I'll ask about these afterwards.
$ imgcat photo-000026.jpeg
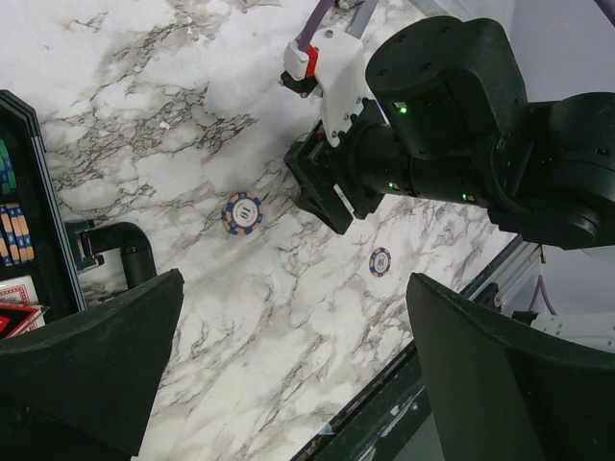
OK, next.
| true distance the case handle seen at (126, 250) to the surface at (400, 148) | 22.3cm. |
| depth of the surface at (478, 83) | 18.1cm. |
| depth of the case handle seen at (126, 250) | 29.3cm. |
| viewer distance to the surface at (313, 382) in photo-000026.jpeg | 45.9cm. |
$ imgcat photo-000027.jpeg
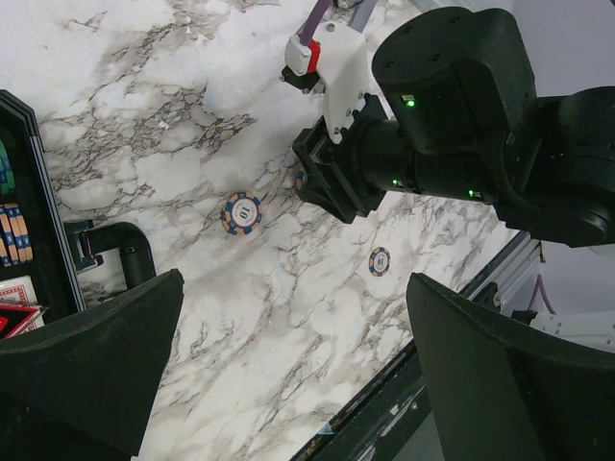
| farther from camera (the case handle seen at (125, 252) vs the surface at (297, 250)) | The surface at (297, 250). |
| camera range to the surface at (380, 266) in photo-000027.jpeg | 51.0cm. |
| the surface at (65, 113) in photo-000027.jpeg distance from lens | 27.8cm. |
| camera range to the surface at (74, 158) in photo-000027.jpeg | 28.4cm. |
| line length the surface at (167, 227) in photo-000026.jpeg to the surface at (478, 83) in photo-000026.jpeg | 26.6cm. |
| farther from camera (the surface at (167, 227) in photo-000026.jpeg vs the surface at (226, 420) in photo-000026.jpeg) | The surface at (226, 420) in photo-000026.jpeg. |
